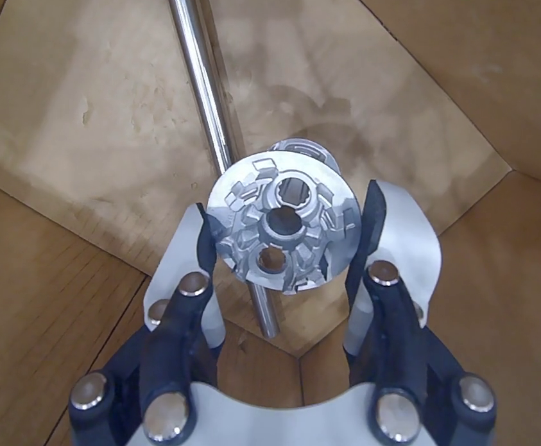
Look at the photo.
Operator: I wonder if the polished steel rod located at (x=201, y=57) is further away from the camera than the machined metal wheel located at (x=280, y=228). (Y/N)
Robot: Y
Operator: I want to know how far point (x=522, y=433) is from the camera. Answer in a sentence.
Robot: It's 11.8 centimeters away.
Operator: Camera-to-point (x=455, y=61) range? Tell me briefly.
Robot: Estimated at 11.5 centimeters.
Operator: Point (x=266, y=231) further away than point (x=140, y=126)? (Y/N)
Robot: N
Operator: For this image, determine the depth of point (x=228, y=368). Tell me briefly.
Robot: Approximately 21.6 centimeters.
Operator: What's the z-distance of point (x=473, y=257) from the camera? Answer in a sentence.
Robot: It's roughly 17.6 centimeters from the lens.
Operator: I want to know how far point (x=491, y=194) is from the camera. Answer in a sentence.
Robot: It's roughly 18.5 centimeters from the lens.
